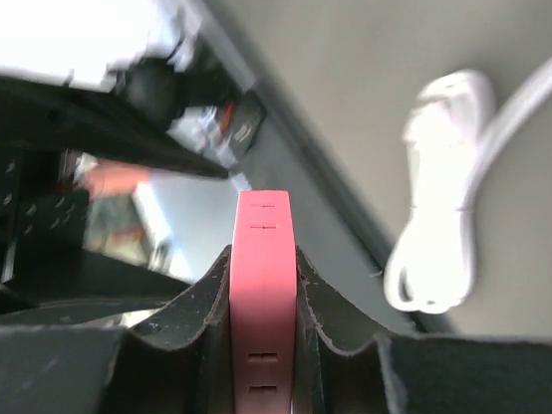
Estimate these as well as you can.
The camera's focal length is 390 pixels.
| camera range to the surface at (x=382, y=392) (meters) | 0.033 |
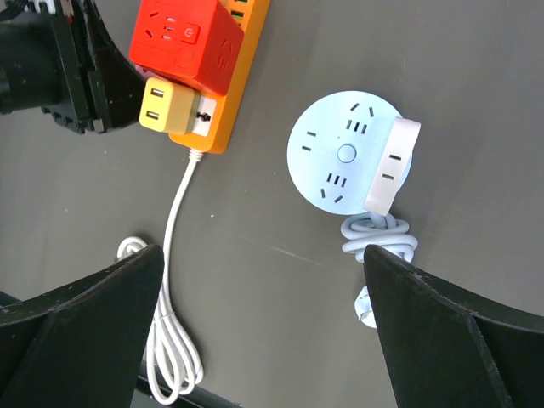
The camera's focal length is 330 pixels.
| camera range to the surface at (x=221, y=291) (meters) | 0.349 |
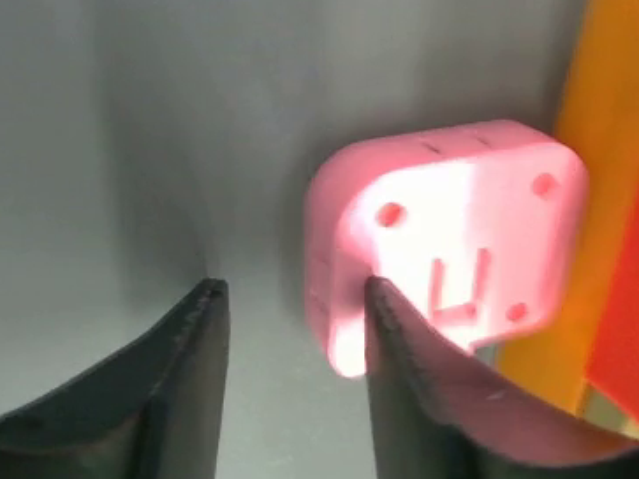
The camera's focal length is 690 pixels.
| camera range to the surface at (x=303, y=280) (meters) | 0.162 |
